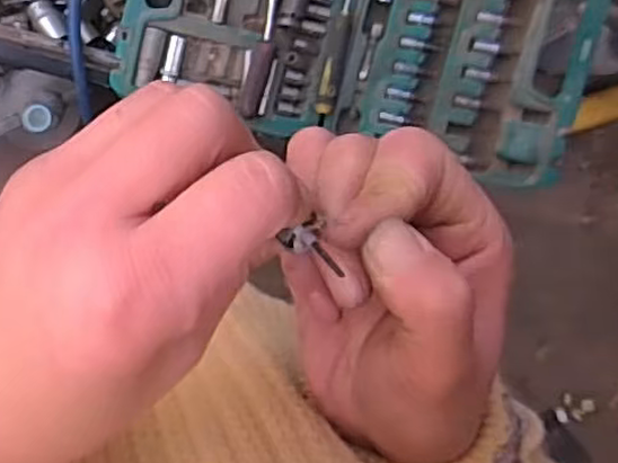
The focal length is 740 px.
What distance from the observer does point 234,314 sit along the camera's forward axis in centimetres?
33.0

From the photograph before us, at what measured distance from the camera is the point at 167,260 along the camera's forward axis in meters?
0.170

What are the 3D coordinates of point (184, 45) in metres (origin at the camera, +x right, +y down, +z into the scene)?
(-0.109, -0.161, 0.622)

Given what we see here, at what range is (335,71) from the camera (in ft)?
2.210

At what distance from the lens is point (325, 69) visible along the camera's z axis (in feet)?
2.148

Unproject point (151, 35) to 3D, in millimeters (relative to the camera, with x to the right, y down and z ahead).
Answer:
(-134, -167, 605)

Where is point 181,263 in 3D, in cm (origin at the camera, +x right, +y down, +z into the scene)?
(-3.0, 0.7, 17.1)

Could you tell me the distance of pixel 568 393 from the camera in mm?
1809

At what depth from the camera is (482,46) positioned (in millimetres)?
677

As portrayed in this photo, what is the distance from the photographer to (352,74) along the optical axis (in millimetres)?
680

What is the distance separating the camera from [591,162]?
1.633m

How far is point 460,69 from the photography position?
68.1 cm
